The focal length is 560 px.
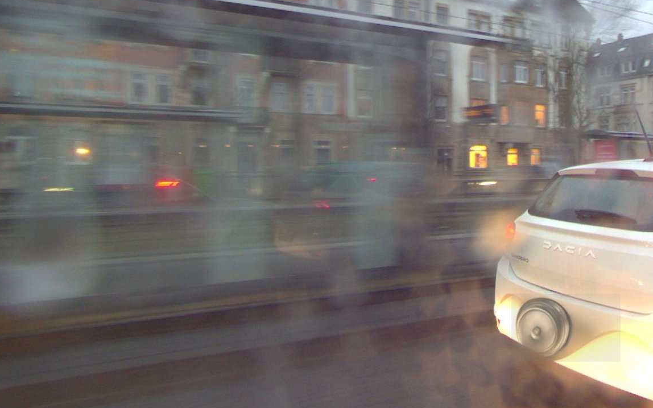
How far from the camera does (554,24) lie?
709 cm

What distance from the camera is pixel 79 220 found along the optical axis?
4.44 m

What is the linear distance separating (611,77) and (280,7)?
230 feet

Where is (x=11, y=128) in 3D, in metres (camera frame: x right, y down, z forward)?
(-2.20, -0.52, 4.25)

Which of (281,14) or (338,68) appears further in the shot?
(338,68)

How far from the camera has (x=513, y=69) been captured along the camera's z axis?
45.6m

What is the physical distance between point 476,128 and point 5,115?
4381 centimetres

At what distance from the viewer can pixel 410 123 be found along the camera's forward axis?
19.1ft

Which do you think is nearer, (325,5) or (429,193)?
(325,5)

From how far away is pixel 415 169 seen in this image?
5.74m

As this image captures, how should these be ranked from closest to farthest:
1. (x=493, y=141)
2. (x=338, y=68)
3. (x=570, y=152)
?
(x=338, y=68)
(x=570, y=152)
(x=493, y=141)

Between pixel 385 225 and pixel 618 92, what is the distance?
68.5m

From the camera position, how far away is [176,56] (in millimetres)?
4546

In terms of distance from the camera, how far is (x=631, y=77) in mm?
61592

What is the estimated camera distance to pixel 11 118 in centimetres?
426

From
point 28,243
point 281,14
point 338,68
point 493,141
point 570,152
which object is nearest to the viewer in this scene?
point 28,243

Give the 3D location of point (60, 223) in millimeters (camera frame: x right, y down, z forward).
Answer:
(-1935, 124, 4446)

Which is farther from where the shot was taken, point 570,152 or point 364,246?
point 570,152

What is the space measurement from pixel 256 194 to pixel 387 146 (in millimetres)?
1639

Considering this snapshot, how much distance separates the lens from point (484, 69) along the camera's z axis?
4536 centimetres

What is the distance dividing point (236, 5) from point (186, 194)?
156 cm

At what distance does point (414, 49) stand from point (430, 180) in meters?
1.30

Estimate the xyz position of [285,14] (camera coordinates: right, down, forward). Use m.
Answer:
(-0.35, -1.59, 4.86)
